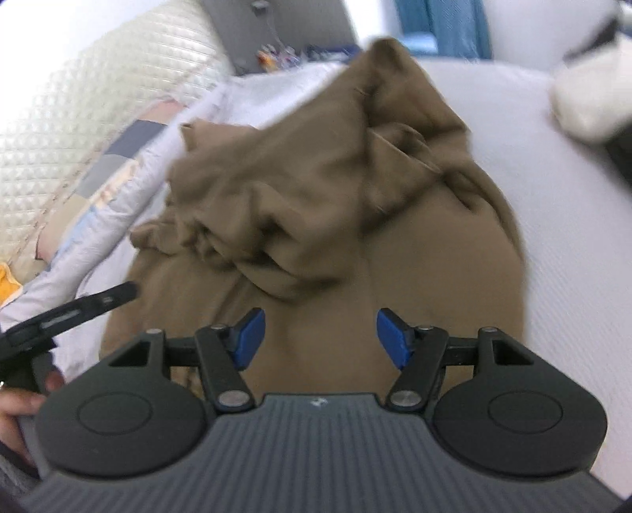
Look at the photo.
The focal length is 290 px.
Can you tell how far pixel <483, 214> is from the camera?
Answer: 0.271 m
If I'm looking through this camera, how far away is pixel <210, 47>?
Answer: 1.003 m
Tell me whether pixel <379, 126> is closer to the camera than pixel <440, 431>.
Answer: no
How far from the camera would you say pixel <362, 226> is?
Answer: 0.315 m
